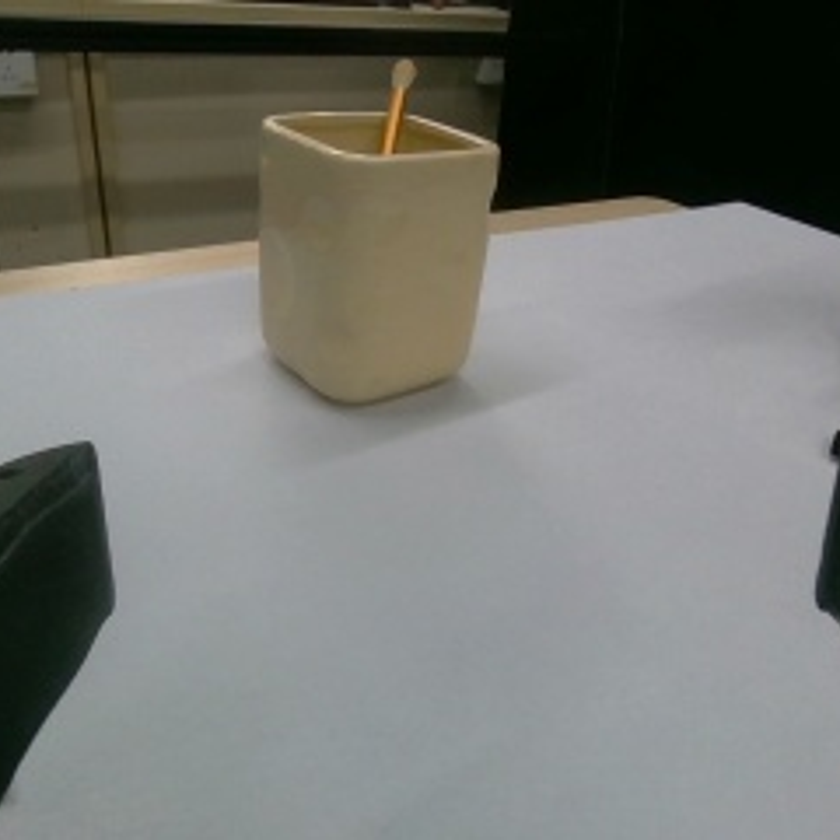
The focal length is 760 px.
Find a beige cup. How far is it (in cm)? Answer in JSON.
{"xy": [369, 218], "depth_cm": 28.8}
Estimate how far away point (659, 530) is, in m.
0.283
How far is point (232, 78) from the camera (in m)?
1.487
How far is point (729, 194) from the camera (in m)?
1.275
